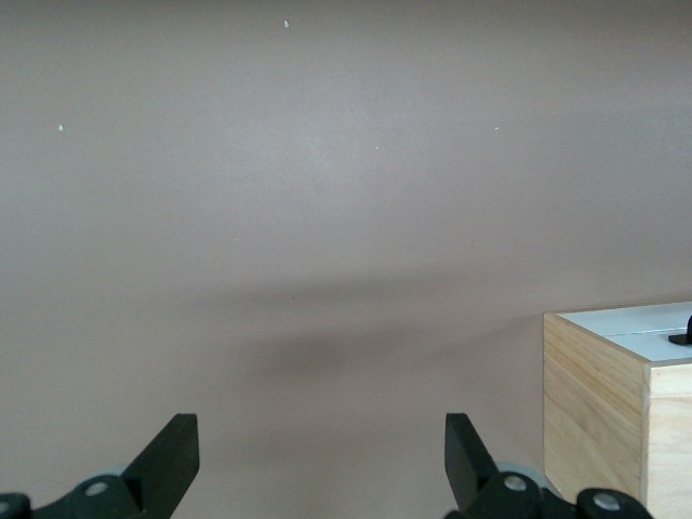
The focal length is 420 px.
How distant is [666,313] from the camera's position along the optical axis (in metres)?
0.555

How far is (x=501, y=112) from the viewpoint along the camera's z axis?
0.556 meters

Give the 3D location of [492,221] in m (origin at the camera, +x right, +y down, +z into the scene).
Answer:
(0.198, -0.060, 0.578)

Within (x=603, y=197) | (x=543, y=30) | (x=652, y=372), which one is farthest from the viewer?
(x=603, y=197)

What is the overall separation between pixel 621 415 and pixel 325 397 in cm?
36.3

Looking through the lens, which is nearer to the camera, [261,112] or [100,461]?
[261,112]

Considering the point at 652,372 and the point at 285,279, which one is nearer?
the point at 652,372

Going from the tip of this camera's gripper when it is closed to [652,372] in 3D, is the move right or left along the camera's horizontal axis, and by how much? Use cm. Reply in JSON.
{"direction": "right", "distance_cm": 30.3}

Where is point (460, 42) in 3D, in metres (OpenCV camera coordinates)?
(0.144, -0.288, 0.540)

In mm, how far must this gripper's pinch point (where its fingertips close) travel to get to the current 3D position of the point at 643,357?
405

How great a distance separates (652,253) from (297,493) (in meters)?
0.627

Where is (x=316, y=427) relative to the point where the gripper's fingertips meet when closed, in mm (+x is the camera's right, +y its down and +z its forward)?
(-38, 176, 446)

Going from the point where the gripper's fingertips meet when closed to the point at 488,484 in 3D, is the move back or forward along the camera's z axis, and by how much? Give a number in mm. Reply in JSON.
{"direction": "back", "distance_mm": 56}

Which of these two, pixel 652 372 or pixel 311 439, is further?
pixel 311 439

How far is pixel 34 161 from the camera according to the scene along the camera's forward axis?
53.8 centimetres

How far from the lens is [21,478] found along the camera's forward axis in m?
0.601

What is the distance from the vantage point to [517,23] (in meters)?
0.539

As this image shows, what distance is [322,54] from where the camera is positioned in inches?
21.07

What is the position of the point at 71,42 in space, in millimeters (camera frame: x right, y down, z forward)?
(-347, -277, 520)

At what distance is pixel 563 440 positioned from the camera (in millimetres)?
566

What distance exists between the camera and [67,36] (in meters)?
0.518

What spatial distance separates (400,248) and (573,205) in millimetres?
249

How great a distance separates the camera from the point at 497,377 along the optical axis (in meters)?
0.613

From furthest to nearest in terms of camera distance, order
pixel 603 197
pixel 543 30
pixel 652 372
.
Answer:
pixel 603 197
pixel 543 30
pixel 652 372

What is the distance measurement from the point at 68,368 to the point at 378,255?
46.2cm

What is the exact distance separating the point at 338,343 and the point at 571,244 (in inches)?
14.05

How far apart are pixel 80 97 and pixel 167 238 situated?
0.673 feet
